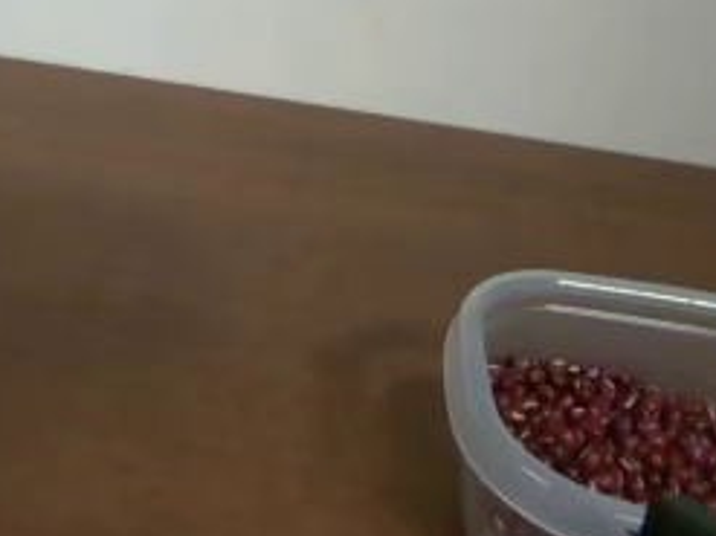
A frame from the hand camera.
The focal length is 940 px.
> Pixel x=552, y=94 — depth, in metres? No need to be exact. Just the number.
0.62
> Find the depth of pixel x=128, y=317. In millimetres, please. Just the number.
399
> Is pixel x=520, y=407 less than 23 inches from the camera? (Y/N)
Y
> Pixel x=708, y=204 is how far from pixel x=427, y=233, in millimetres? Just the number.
188
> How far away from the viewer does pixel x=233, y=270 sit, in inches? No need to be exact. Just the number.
17
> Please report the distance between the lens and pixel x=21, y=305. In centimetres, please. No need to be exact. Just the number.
39
